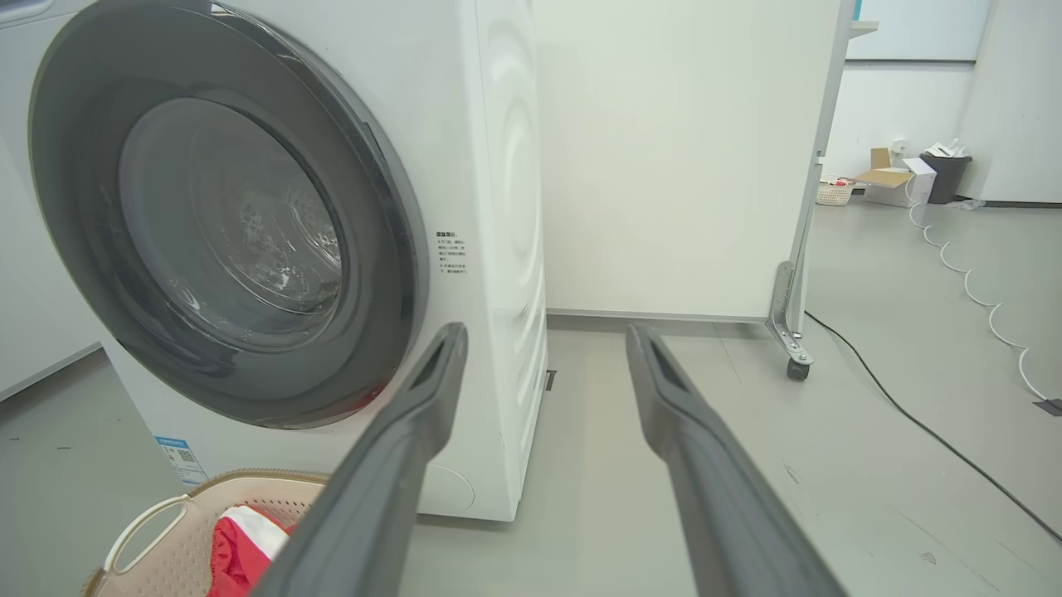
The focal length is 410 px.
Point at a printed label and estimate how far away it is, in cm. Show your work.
Pixel: (451, 245)
Endpoints: (451, 232), (452, 274)
Span in pixels = √((452 − 451)² + (274 − 232)²) = 42 px
Real span ≈ 4.3 cm
Distance from the camera = focal length × real span / span in pixels = 410 × 4.3 / 42 = 42.0 cm
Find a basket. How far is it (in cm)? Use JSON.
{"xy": [168, 573], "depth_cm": 47.3}
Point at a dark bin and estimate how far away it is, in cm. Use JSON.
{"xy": [949, 167], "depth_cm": 237.2}
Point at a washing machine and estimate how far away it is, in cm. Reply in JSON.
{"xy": [282, 143], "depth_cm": 36.7}
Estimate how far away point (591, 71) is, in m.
0.72
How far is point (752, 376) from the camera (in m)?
0.93
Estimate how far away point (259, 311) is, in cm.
53.1
